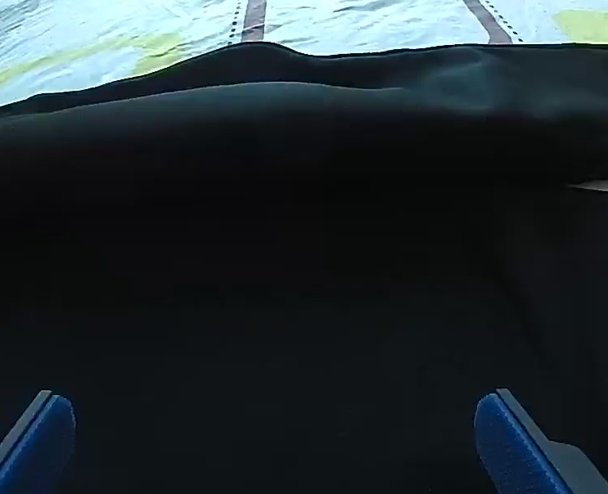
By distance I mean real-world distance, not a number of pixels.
| distance the spot at pixel column 569, row 352 to the spot at pixel column 11, row 334 | 9in |
| depth at the spot at pixel column 11, row 334 | 8in |
| point-to-point distance the spot at pixel column 472, row 442–the spot at pixel column 486, row 62 | 10in |
| camera-nearest of the spot at pixel column 63, row 422 and the spot at pixel column 130, row 476 | the spot at pixel column 63, row 422 |
| the spot at pixel column 472, row 442 observed depth | 6in |
| the spot at pixel column 592, row 378 distance to camera | 7in |
| excess range of the spot at pixel column 486, row 62 relative to the spot at pixel column 569, row 352 | 5in |
